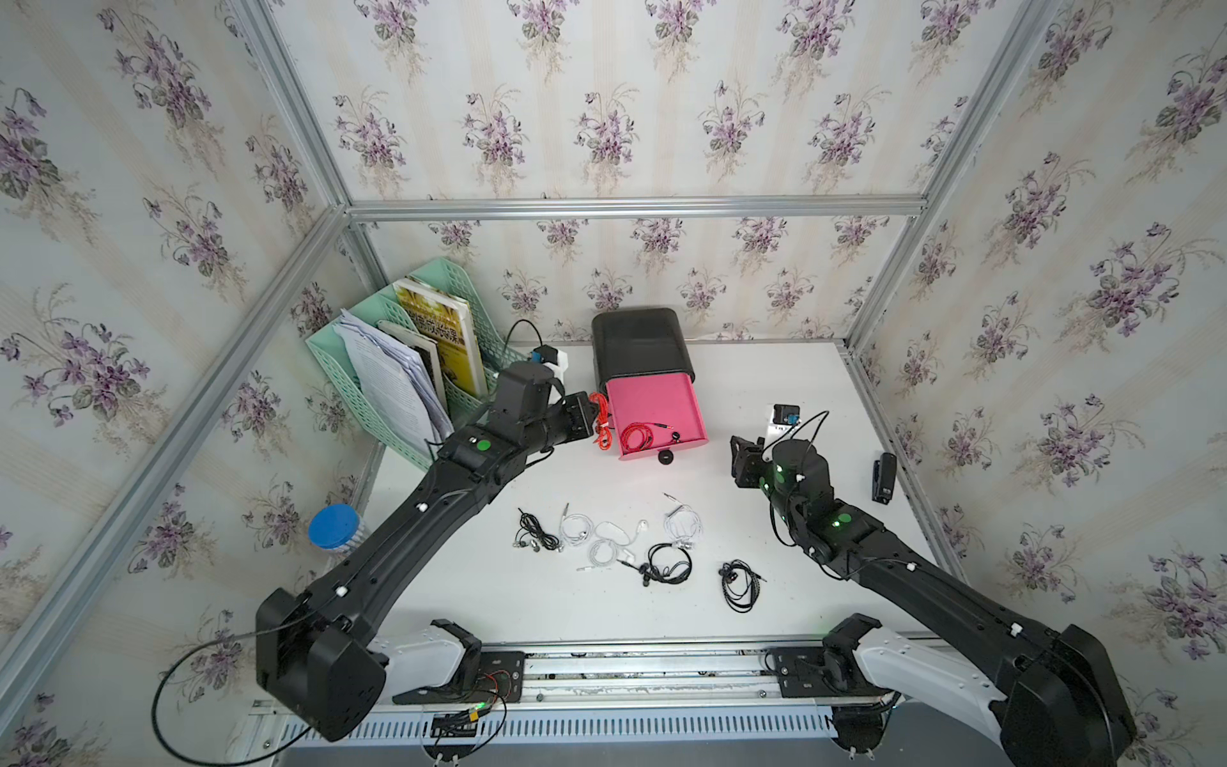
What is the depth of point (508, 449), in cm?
53.9
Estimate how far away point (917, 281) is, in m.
1.034
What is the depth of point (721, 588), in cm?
83.1
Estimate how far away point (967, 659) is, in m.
0.473
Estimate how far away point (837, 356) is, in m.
1.215
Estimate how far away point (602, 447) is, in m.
0.780
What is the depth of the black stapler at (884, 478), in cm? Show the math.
True size ≈ 10.4 cm
Edge pixels: (884, 452), (884, 503)
Apparent size = 503 - 452 = 51 px
Focal length ≈ 470 px
Depth = focal length · true size / apparent size = 470 · 10.4 / 51 = 95.8 cm
